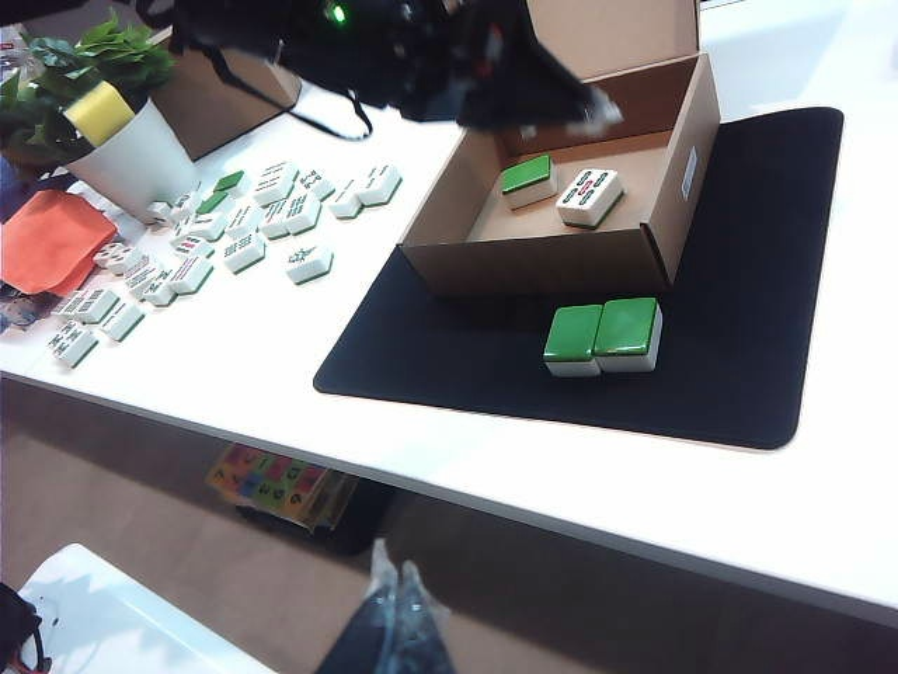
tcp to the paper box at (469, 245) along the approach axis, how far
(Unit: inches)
Looks like 14.4 inches.
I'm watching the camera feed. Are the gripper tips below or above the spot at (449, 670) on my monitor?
The gripper tips appear above the spot at (449, 670) in the picture.
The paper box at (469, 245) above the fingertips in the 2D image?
Yes.
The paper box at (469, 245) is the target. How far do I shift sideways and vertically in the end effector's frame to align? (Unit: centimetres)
It's 1.0 centimetres right and 10.4 centimetres down.
